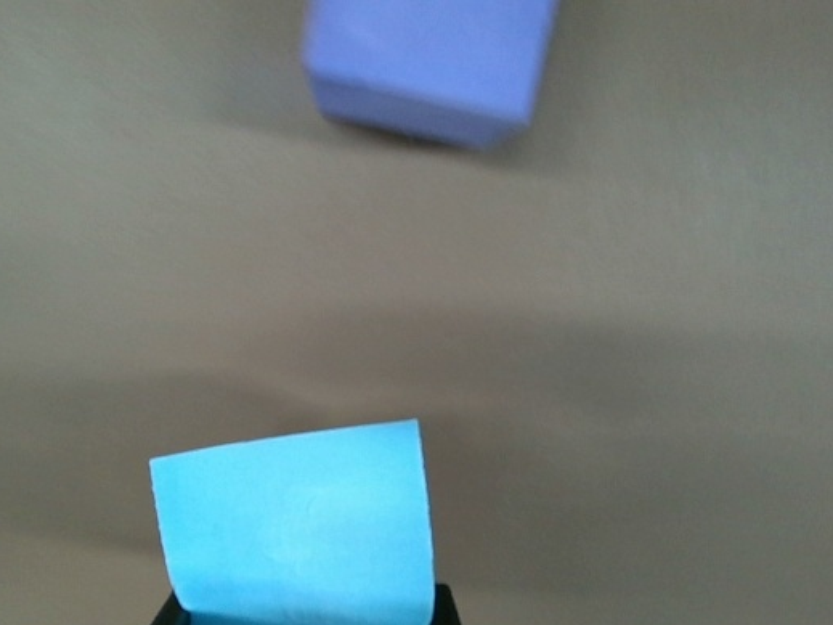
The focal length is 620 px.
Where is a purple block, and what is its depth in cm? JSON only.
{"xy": [445, 71], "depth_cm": 16.2}
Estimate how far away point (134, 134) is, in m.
0.22
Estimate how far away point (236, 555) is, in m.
0.14
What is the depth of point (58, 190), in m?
0.22
